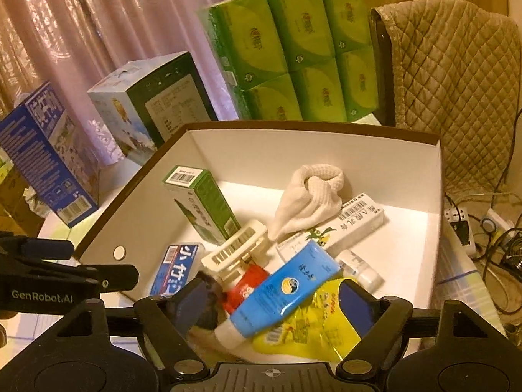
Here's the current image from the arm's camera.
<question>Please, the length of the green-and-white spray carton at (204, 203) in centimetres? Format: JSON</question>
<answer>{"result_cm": 10.5}</answer>
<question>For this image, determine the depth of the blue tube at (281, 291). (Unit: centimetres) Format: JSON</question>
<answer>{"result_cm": 28.0}</answer>
